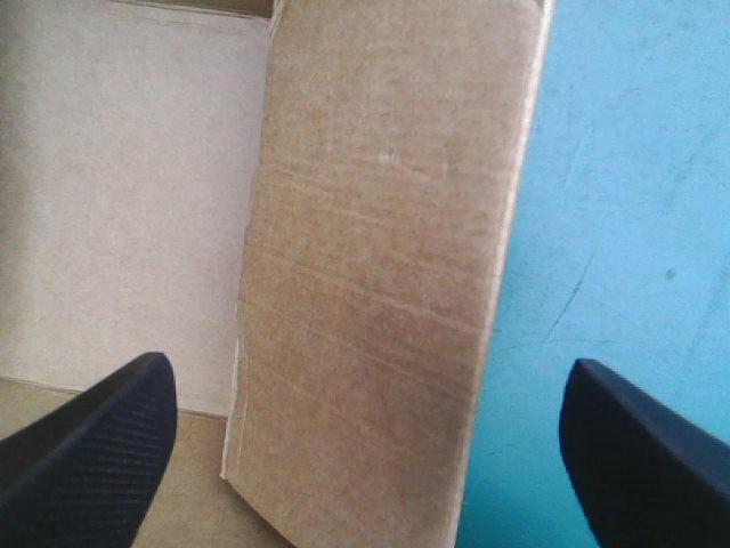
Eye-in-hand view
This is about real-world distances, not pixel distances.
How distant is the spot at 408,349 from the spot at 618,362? 145 mm
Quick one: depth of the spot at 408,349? 137 mm
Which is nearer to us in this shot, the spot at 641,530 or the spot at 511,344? The spot at 641,530
